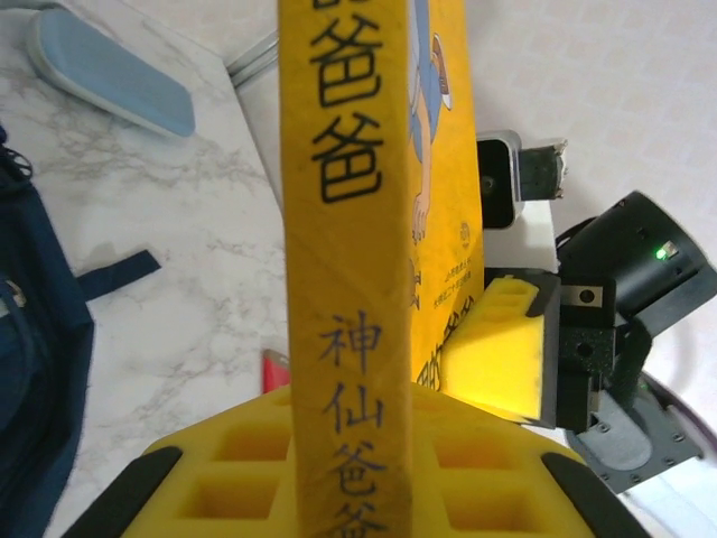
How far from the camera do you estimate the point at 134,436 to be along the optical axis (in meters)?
0.358

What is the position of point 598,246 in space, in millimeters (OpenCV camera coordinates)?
(141, -12, 253)

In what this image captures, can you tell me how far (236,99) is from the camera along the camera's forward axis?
0.732 m

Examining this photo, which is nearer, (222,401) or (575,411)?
(575,411)

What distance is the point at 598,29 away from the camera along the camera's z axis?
0.568 m

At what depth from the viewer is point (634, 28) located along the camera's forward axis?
0.551m

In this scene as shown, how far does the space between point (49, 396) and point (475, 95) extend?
0.614 m

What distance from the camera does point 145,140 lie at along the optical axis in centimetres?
50.0

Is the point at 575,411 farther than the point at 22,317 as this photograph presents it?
No

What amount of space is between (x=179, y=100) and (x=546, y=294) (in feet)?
1.653

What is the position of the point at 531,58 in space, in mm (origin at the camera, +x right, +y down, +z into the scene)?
(242, -289, 603)

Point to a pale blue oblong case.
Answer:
[111,73]

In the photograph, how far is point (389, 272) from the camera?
0.045 metres

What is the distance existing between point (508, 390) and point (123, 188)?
43.9cm

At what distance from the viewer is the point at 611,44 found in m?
0.563

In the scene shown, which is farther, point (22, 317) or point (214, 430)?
point (22, 317)

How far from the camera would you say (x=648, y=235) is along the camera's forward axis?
9.50 inches

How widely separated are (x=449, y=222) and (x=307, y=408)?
105 millimetres
